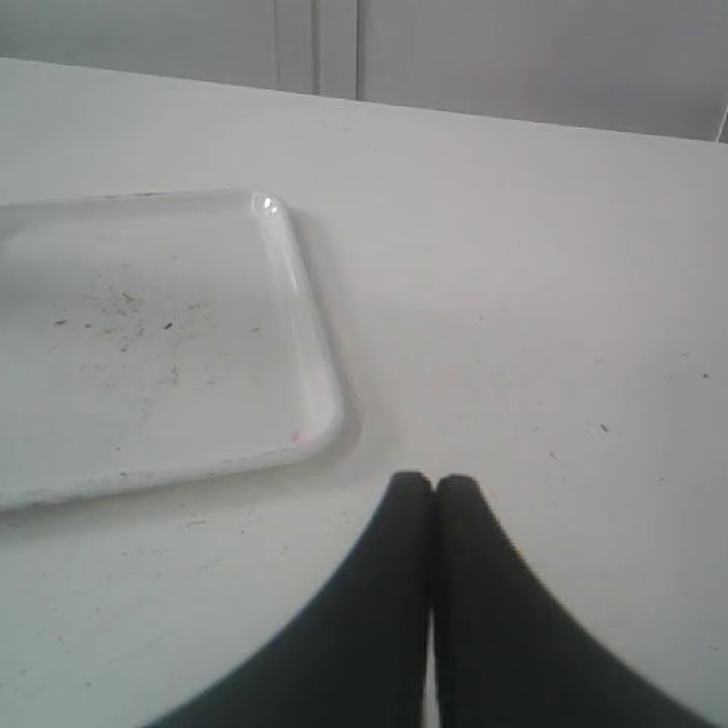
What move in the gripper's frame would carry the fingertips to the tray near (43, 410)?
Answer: Left 7.0 in; down 3.3 in; forward 8.5 in
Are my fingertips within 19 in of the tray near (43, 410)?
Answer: Yes
